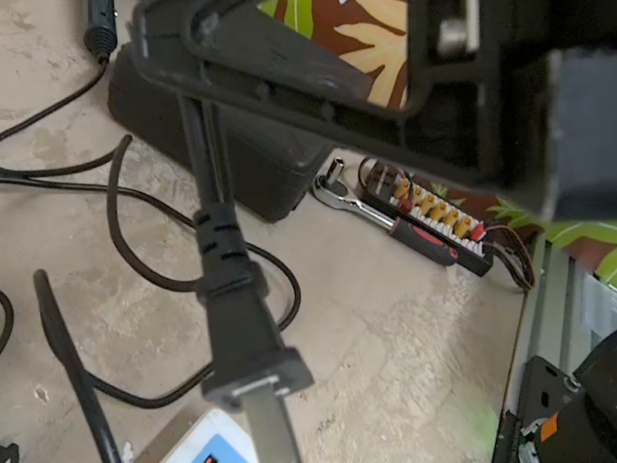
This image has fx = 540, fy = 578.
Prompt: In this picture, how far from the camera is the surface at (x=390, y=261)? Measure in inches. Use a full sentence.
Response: The camera is separated from the surface at (x=390, y=261) by 19.8 inches.

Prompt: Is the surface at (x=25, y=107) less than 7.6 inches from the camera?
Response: No

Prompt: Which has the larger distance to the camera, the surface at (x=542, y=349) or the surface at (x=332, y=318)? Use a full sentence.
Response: Comparing the surface at (x=332, y=318) and the surface at (x=542, y=349), the more distant object is the surface at (x=542, y=349).

